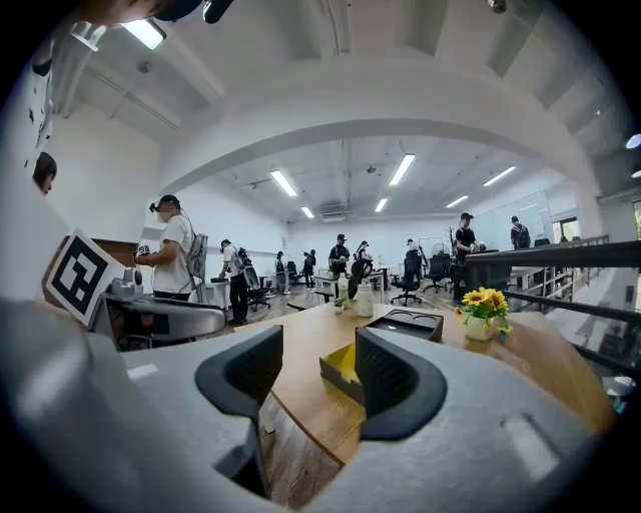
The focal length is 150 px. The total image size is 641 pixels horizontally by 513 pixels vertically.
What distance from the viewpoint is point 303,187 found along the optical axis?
4.50m

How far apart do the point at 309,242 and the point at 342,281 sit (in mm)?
5316

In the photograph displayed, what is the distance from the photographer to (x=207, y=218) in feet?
9.12

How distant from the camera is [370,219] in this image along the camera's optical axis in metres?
5.71

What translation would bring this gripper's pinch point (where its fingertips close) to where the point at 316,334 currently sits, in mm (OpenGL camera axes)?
(-1, -275, -477)

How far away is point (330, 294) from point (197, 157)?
222.8 centimetres

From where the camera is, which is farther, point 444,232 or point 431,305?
point 444,232

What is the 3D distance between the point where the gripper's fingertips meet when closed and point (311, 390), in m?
0.32

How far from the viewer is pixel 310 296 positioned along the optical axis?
4226 mm

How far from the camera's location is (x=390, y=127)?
1.01 m

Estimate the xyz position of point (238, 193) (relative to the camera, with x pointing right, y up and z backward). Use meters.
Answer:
(-2.210, 1.686, -3.735)

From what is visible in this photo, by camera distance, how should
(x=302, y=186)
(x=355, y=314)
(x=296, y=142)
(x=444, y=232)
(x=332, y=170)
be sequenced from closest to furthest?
(x=355, y=314)
(x=296, y=142)
(x=332, y=170)
(x=302, y=186)
(x=444, y=232)

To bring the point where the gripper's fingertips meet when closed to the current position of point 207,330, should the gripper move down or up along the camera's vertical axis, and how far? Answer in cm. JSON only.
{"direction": "down", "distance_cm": 2.0}

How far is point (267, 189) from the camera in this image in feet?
13.72

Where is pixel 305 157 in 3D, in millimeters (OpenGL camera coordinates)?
(-298, 2226, -3117)

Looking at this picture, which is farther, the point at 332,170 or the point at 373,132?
the point at 332,170

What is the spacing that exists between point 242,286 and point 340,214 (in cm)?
455.5

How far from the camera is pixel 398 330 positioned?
0.43 m

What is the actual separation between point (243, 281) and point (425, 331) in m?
2.88

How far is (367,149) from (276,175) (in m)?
2.13

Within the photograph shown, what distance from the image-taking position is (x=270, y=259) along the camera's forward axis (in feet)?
17.25

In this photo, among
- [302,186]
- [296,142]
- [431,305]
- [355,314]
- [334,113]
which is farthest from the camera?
[302,186]

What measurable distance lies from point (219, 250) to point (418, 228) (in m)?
6.59

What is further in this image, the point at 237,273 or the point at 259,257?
the point at 259,257

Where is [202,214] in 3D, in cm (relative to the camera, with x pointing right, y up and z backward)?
(-241.7, 83.3, -264.9)

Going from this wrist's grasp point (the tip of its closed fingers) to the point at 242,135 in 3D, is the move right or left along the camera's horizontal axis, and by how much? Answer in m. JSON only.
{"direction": "left", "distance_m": 0.733}

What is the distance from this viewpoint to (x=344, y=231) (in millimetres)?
5872
